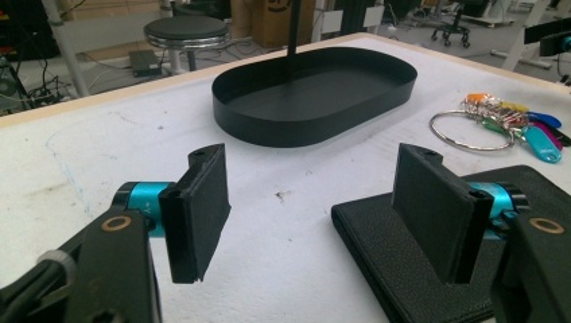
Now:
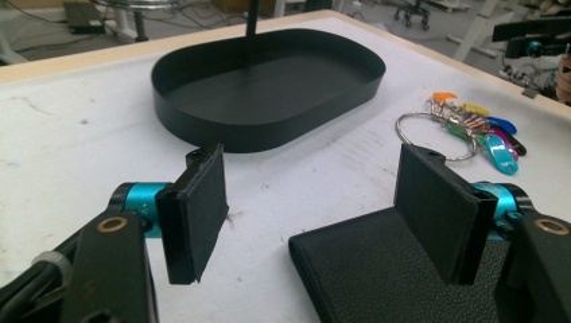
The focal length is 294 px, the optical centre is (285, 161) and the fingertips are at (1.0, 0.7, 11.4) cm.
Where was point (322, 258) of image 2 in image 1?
[361, 220]
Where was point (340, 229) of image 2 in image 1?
[376, 200]
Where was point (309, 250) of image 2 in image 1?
[349, 215]
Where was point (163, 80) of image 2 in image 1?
[221, 93]
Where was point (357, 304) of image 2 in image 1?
[393, 255]
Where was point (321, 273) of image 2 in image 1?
[360, 231]
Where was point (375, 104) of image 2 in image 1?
[409, 106]
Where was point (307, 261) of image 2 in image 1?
[348, 223]
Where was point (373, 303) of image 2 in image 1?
[408, 254]
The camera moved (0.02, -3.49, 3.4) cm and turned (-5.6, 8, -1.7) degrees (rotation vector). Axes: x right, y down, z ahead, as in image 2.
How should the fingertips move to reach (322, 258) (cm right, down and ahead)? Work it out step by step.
Same point in image 1: (361, 220)
Lens distortion: small
Corrected for the turn = (361, 220) rotated by (5.6, -8, 1.7) degrees = (316, 191)
Parallax in y = 191 - 258 = -67 px
Pixels from centre = 191 - 161 = 30 px
Depth = (focal length × move down - pixels from centre × move ahead) / parallax = (294 × (-3.49) - 30 × 3.4) / (-67) = (-1026.06 - 102) / (-67) = -1128.06 / (-67) = 16.8 cm
Right of the camera = (x - centre x) × depth / focal length = (322 - 285) × 16.8 / 294 = 2.1 cm
Down from the camera = (y - centre y) × depth / focal length = (258 - 161) × 16.8 / 294 = 5.5 cm
From the fingertips = (right, down, depth) - fingertips = (2.1, 5.5, 16.8) - (1.0, 0.7, 11.4) = (1.1, 4.8, 5.4) cm
If I closed now, would that point be between the fingertips? no
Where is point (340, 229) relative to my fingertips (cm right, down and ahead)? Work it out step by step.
Same point in image 1: (376, 200)
Lens distortion: small
Corrected for the turn = (376, 200) rotated by (5.6, -8, 1.7) degrees = (331, 172)
Parallax in y = 172 - 229 = -57 px
Pixels from centre = 172 - 161 = 11 px
Depth = (focal length × move down - pixels from centre × move ahead) / parallax = (294 × (-3.49) - 11 × 3.4) / (-57) = (-1026.06 - 37.4) / (-57) = -1063.46 / (-57) = 18.7 cm
Right of the camera = (x - centre x) × depth / focal length = (340 - 285) × 18.7 / 294 = 3.5 cm
Down from the camera = (y - centre y) × depth / focal length = (229 - 161) × 18.7 / 294 = 4.3 cm
From the fingertips = (right, down, depth) - fingertips = (3.5, 4.3, 18.7) - (1.0, 0.7, 11.4) = (2.5, 3.6, 7.3) cm
If I closed now, would that point be between the fingertips? no
